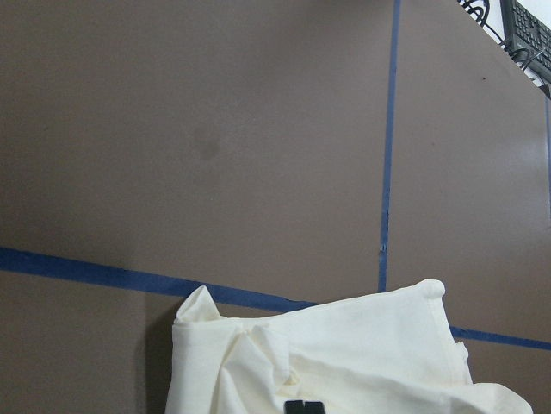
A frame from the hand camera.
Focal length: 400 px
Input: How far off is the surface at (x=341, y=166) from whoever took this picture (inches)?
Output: 12.8 inches
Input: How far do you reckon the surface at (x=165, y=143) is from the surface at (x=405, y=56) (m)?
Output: 0.288 metres
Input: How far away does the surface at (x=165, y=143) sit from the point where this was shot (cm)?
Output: 23.3 centimetres
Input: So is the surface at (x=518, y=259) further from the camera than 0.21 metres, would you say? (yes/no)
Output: Yes
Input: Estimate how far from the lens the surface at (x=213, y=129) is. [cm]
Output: 25.4 centimetres
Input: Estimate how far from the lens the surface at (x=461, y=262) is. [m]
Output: 0.423 metres
